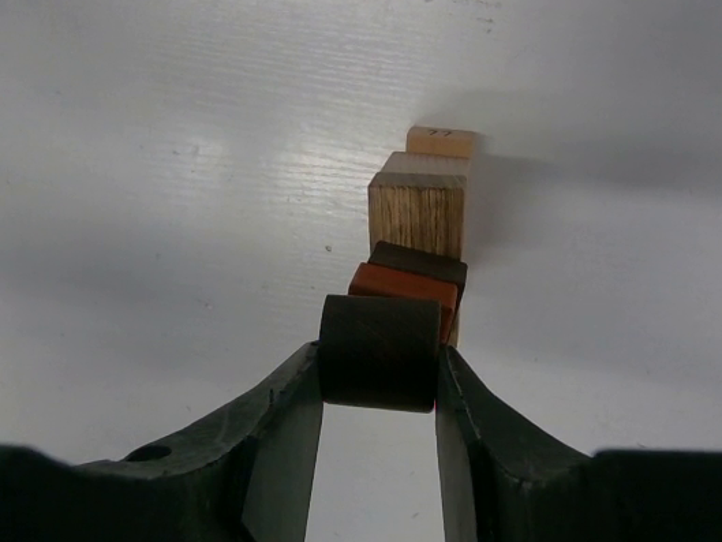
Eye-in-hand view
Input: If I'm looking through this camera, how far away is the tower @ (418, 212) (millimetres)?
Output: The camera is 165 millimetres from the tower @ (418, 212).
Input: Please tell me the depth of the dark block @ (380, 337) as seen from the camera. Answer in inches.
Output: About 5.4 inches from the camera.
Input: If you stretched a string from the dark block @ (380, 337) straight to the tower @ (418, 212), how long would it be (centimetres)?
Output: They're about 4.6 centimetres apart.
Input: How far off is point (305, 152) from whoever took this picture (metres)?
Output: It's 0.227 metres away.
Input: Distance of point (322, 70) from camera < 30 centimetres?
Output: Yes.
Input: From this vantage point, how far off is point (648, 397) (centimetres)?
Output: I'd say 24.4 centimetres.
